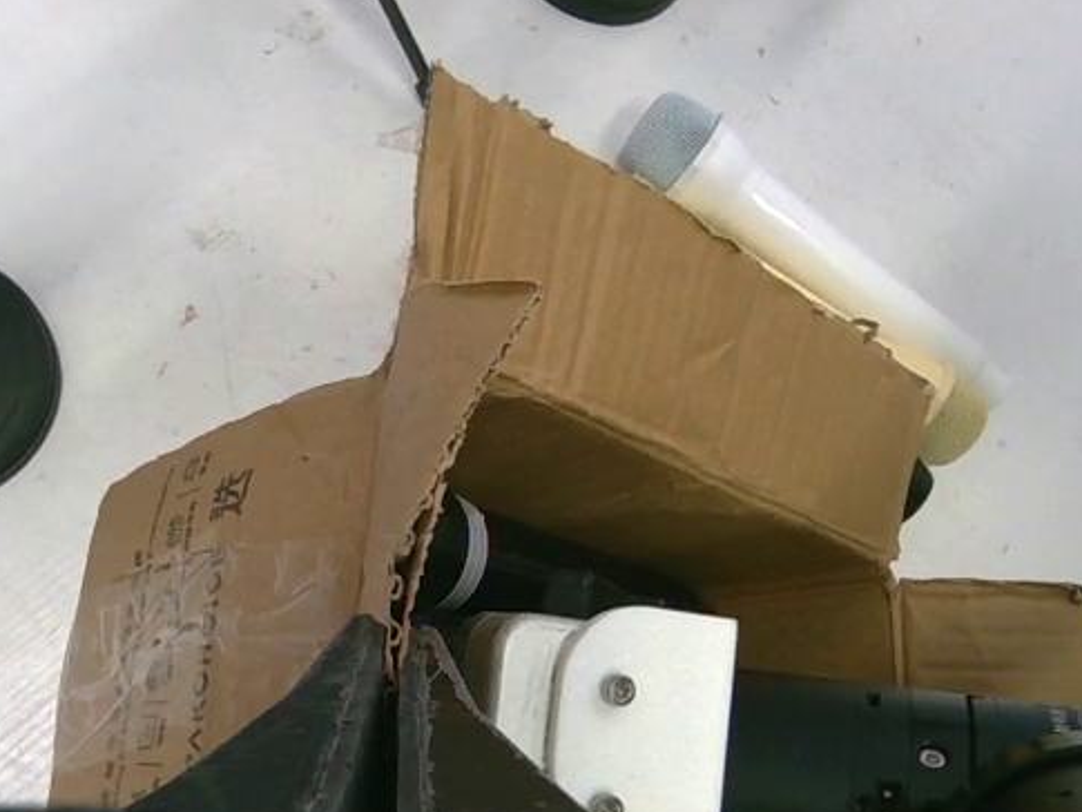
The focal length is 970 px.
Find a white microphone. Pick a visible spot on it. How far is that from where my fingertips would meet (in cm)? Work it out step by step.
Where the fingertips would meet: at (396, 644), depth ≈ 14.9 cm
White microphone: at (795, 221), depth ≈ 47.0 cm
Forward = object depth - fingertip depth = 47.0 - 14.9 = 32.1 cm
Right of the fingertips ≈ 18.4 cm
Down from the fingertips ≈ -17.0 cm
Straight-line distance = √(forward² + right² + down²) = √(32.1² + 18.4² + (-17.0)²) = 40.7 cm
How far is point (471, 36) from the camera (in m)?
0.486
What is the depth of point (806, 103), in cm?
52.7
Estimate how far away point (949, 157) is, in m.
0.543
